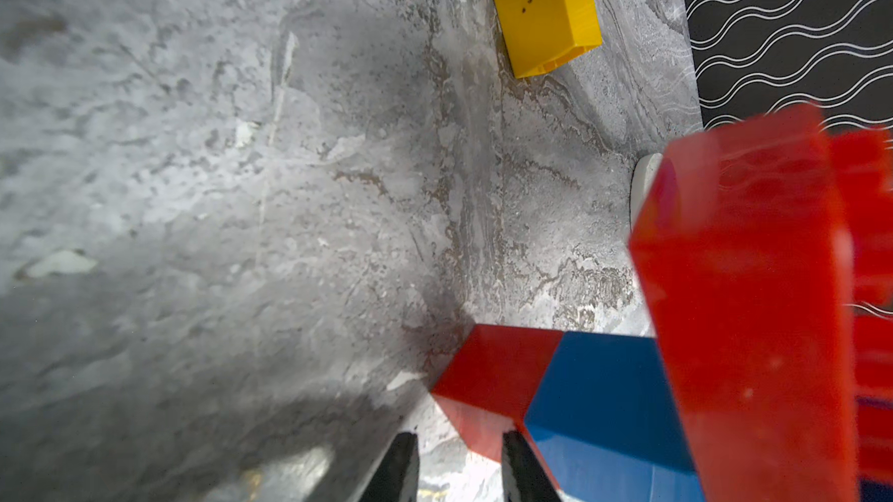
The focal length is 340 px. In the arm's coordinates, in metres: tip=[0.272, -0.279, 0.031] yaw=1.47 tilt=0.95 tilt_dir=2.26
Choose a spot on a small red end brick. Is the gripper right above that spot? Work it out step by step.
Small red end brick: pixel (490, 374)
Spot straight below the gripper: (416, 434)
Gap right in the image ≈ 0.014 m
Gap up in the image ≈ 0.019 m
Image right, in the arm's axes = (cos(yaw), sin(yaw)) = (cos(1.47), sin(1.47)) = (0.101, 0.995)
Image up, in the arm's axes = (-sin(yaw), cos(yaw)) = (-0.995, 0.101)
Move = gap right · image right + gap up · image up = 0.014 · (0.101, 0.995) + 0.019 · (-0.995, 0.101) = (-0.017, 0.016) m
Goal = tip + move = (0.272, -0.279) + (-0.017, 0.016) = (0.255, -0.263) m
Distance to move = √((-0.017)² + 0.016²) = 0.023 m
Lined up (within 0.02 m)? 0.023 ≥ 0.02, so no
